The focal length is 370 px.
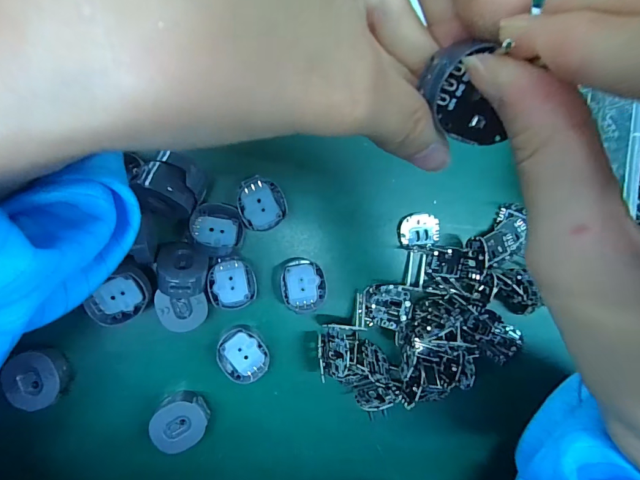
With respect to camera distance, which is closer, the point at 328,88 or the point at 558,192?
the point at 328,88

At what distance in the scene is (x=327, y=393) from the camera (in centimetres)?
22.0

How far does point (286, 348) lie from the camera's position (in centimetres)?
21.2

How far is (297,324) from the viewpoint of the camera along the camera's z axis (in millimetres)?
213

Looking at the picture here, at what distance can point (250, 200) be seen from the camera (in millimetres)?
196

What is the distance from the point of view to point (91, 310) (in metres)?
0.168

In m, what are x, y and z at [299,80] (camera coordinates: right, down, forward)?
(-0.004, -0.029, 0.068)

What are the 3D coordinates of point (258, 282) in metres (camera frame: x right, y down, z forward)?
(-0.035, 0.024, 0.208)

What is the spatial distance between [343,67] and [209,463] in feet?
0.705

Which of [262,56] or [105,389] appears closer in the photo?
[262,56]

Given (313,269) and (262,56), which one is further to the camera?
(313,269)

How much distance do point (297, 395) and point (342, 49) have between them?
0.627 ft

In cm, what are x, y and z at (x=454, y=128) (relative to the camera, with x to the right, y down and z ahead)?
(3.7, -3.1, 10.9)

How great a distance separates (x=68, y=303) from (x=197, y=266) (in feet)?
0.307

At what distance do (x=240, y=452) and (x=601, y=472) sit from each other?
16.3cm

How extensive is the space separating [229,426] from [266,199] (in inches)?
5.04

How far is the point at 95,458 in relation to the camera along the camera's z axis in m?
0.183

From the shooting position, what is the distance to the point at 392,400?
205 millimetres

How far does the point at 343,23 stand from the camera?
0.071 metres

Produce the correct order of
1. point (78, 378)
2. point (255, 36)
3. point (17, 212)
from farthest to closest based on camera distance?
1. point (78, 378)
2. point (17, 212)
3. point (255, 36)

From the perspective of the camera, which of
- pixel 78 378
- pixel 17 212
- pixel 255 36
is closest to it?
pixel 255 36

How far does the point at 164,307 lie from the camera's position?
0.593 feet

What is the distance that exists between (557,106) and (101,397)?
0.228 m
